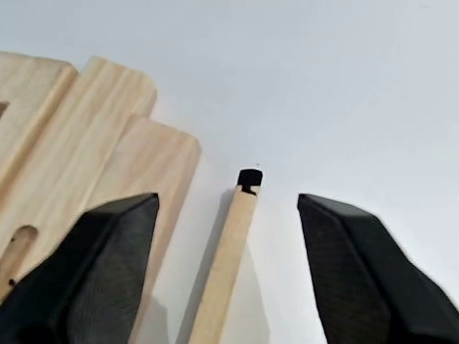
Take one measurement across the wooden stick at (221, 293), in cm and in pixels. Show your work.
Physical size ≈ 1.0 cm
Edge pixels: (205, 289), (231, 296)
Size in the image = sqrt((231 - 205)^2 + (296 - 289)^2) = 27 px
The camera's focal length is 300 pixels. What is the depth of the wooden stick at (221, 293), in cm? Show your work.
Distance = focal length * physical size / size in the image = 300 * 1.0 / 27 = 11.1 cm
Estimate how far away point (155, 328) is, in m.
0.124
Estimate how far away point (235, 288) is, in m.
0.127
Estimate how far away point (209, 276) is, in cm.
12.1
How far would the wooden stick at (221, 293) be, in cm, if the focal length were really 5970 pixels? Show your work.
Distance = focal length * physical size / size in the image = 5970 * 1.0 / 27 = 221.1 cm
